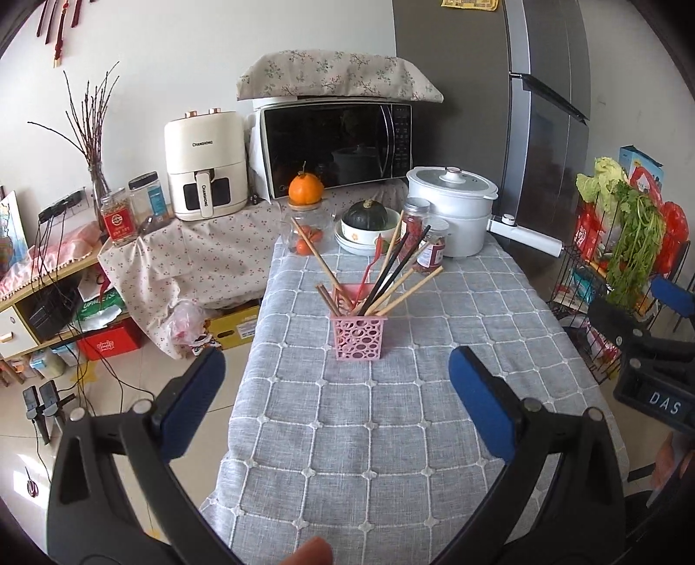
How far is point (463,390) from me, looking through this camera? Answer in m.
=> 0.091 meters
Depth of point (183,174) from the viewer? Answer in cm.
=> 57.7 centimeters
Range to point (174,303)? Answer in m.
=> 0.671 meters
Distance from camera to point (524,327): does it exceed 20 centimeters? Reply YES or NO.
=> YES
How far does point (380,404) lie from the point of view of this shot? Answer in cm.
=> 32.9 centimeters
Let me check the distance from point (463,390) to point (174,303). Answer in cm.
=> 77.8 centimeters
